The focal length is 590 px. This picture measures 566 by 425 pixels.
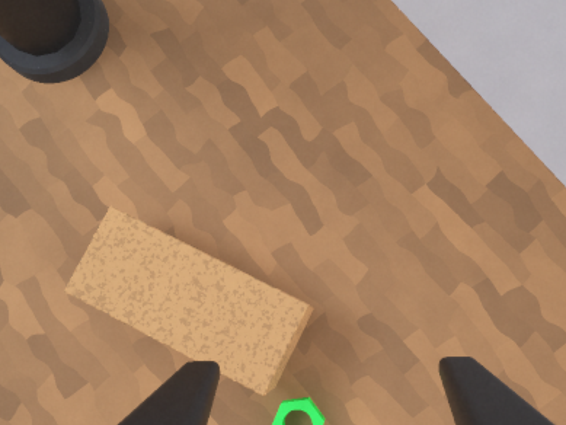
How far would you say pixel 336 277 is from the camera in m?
0.429

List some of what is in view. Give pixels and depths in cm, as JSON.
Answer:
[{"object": "box", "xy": [189, 300], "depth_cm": 37.5}]

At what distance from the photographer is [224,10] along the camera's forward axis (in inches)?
18.94

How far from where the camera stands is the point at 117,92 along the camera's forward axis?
0.477 metres

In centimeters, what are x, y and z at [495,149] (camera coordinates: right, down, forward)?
(15.8, -4.7, 43.6)

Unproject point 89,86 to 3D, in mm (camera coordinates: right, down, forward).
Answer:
(-152, -99, 480)

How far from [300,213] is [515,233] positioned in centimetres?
15.8

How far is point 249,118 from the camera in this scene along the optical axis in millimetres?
461

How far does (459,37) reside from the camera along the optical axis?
1.282 m

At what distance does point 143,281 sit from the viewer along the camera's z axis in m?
0.381

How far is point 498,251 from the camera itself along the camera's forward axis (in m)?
0.420

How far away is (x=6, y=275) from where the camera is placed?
0.456 m
